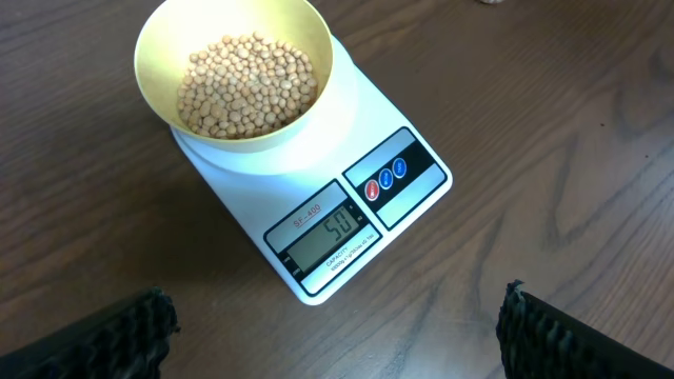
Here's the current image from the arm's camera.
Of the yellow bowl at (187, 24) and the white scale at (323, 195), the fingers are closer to the white scale.
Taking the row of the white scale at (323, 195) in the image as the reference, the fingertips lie below it.
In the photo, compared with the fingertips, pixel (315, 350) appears lower.
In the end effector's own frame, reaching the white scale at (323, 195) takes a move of 1.2 cm left, 4.1 cm down and 15.2 cm forward.
